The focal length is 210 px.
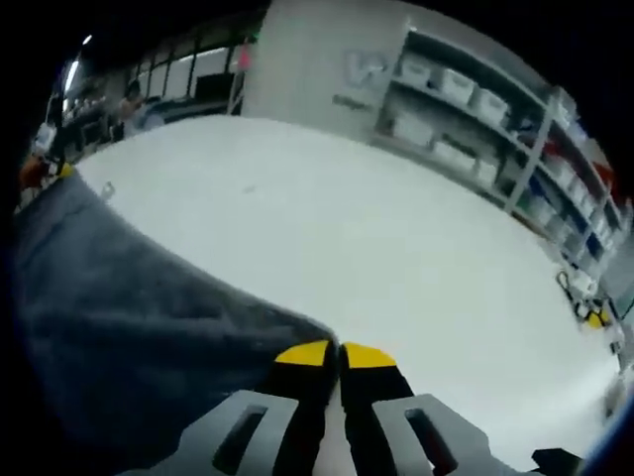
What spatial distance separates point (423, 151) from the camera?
1697mm

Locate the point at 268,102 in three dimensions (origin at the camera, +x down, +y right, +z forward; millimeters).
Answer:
(-1760, -728, 2059)

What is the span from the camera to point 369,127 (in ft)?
6.773

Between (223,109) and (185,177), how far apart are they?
2550 mm

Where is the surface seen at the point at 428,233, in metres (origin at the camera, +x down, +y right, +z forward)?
(-0.019, 0.141, 0.275)

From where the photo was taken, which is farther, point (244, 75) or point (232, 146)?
point (244, 75)

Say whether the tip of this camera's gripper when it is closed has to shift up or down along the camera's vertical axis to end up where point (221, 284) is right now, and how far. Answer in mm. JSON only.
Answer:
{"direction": "up", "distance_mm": 27}

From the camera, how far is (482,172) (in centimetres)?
162.5

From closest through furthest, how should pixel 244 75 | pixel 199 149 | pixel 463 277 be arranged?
pixel 463 277 < pixel 199 149 < pixel 244 75

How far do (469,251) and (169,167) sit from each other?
0.507 meters

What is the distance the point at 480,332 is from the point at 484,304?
0.047m

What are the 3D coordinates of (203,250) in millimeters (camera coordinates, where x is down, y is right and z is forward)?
(3, -107, 159)

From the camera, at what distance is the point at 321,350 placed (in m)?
0.098

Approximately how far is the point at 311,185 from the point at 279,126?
523mm

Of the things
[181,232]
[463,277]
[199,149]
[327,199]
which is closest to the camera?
[181,232]

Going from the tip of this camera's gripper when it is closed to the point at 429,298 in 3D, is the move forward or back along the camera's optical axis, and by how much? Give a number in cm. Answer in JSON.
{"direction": "forward", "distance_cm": 5.0}

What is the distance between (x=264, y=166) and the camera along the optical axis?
1.071ft

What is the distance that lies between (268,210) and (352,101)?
92.84 inches

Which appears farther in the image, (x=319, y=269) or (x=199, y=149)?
(x=199, y=149)

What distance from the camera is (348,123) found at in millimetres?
2095

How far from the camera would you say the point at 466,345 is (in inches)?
5.55

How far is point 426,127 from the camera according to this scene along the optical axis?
62.62 inches

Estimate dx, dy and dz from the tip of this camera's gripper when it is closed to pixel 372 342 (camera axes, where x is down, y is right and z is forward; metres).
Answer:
(0.011, 0.019, 0.005)

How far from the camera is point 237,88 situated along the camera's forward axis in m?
1.824

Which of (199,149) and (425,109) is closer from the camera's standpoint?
(199,149)

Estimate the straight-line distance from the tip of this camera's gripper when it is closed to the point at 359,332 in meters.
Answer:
0.015

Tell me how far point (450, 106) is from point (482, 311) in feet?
8.052
